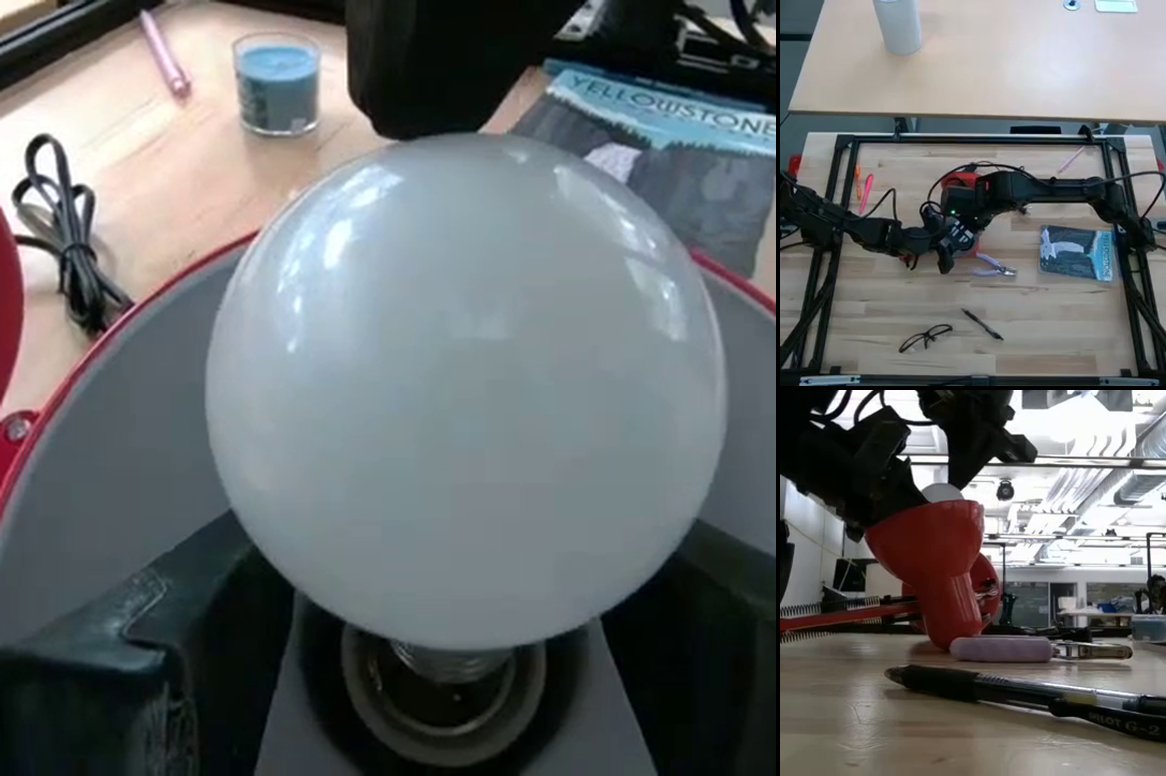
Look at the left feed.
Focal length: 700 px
gap fingertips the lightbulb at (462, 388) - 1.9 inches
